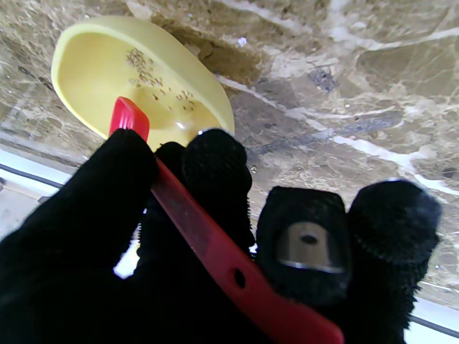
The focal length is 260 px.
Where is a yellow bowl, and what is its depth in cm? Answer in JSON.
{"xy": [134, 81], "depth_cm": 15.3}
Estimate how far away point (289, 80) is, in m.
0.137
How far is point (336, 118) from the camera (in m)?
0.148
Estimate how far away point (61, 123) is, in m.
0.274
